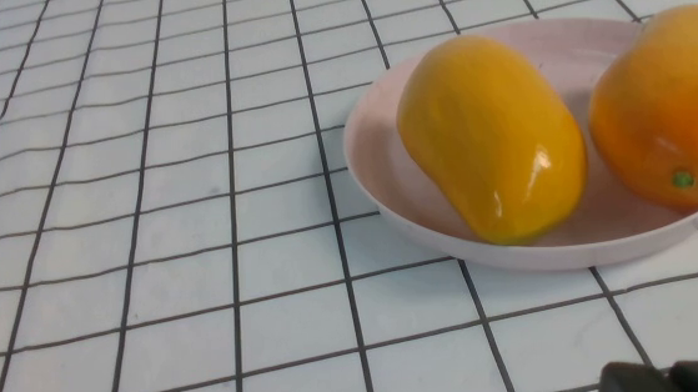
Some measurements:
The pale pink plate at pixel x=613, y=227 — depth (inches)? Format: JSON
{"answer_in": 12.2}

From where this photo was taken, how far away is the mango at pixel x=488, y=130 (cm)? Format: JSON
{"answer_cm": 29.0}

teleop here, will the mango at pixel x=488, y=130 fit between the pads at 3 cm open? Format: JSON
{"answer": false}

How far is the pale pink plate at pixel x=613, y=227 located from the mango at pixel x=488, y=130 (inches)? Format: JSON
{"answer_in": 2.7}

